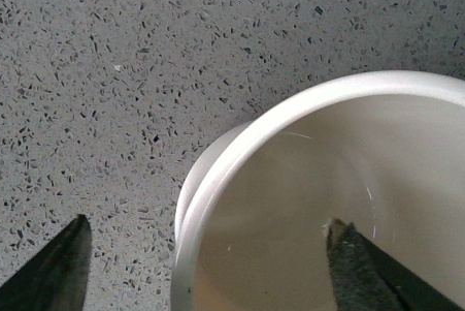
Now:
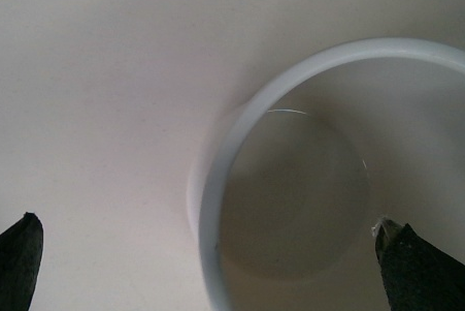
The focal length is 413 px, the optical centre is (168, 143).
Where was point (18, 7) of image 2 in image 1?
out of view
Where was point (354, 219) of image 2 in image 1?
out of view
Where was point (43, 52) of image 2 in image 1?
out of view
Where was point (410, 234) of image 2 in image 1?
on the gripper
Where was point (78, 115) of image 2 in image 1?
out of view
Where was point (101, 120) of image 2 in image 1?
out of view
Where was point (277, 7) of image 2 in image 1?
out of view
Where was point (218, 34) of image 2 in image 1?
out of view
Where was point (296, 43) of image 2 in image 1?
out of view
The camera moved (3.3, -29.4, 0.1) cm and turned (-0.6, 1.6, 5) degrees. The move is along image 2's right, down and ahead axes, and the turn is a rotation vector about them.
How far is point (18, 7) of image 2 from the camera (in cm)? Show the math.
Match in image 1: out of view, so can't triangulate
Estimated depth: about 18.2 cm
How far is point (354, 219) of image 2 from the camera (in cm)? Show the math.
Match in image 1: out of view, so can't triangulate
Estimated depth: about 17.5 cm
